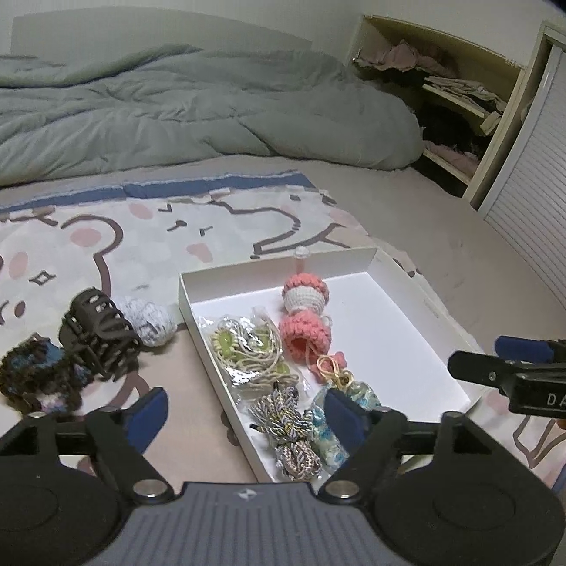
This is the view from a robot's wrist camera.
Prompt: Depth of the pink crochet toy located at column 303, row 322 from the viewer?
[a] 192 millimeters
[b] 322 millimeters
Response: b

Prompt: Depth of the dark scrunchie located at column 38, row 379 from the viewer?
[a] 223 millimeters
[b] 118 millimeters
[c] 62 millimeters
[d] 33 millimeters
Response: a

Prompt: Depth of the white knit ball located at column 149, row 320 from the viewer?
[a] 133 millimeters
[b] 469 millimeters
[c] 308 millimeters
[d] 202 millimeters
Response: c

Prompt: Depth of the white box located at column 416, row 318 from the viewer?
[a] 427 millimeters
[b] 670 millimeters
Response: a

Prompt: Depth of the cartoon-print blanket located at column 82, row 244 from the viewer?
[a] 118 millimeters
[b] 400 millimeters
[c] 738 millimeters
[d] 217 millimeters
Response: b

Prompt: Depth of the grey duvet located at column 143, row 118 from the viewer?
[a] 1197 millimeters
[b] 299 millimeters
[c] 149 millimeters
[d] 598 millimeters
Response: d

